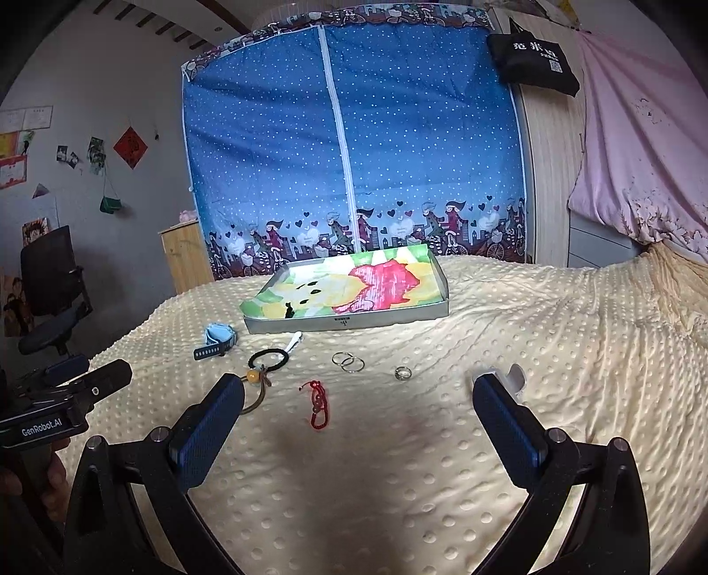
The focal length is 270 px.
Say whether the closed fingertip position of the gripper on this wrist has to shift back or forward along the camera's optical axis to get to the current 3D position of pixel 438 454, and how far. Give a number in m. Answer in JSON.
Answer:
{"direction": "forward", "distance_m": 0.076}

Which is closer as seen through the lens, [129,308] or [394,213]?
[394,213]

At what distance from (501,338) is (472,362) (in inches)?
2.27

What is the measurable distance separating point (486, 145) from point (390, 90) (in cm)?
43.2

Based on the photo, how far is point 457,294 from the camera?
455 millimetres

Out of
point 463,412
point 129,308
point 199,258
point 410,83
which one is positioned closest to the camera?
point 463,412

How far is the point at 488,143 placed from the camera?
0.859m

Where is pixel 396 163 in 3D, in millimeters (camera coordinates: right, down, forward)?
(155, -517, 949)

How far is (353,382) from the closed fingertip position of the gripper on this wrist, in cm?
19.3

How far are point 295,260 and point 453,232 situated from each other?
0.664m

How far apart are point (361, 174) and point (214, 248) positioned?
79.2 centimetres

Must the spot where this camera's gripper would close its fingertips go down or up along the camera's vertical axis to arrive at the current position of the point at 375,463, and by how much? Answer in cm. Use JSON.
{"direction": "down", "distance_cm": 11.0}

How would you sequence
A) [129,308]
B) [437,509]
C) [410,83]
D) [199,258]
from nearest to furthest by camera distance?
[437,509] < [410,83] < [199,258] < [129,308]

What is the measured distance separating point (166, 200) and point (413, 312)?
2.686 meters

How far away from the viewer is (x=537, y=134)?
2.822 ft

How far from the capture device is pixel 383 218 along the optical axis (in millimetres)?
1026

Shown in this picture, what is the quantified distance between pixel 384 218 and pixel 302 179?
1.223ft

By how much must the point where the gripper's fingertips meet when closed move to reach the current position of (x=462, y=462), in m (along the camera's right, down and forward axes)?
(0.091, 0.106, 0.063)

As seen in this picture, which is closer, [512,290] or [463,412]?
[463,412]

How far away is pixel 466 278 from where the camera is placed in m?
0.499

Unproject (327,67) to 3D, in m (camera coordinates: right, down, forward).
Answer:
(-0.117, -0.944, 0.807)

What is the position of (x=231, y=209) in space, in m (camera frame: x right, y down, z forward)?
(-0.564, -0.402, 1.099)

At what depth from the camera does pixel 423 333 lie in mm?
381

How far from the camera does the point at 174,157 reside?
6.661 feet

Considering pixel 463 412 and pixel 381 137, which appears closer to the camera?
pixel 463 412

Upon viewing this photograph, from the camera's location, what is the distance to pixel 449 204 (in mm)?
969

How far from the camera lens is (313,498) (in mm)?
179
